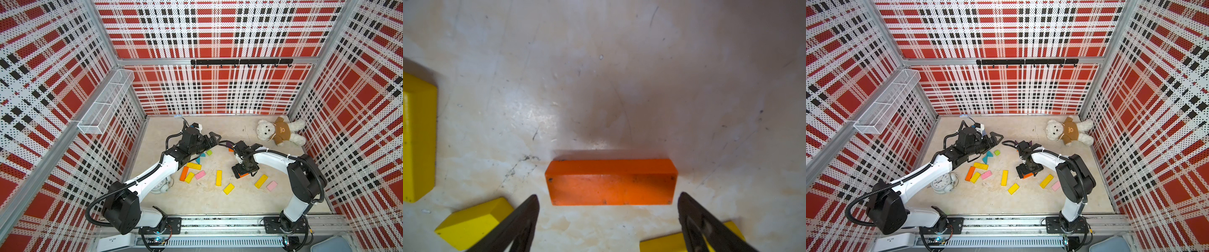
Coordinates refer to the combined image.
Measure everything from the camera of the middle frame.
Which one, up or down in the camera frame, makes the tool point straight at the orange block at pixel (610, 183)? up
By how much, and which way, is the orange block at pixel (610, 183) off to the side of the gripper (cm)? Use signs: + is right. 0.3
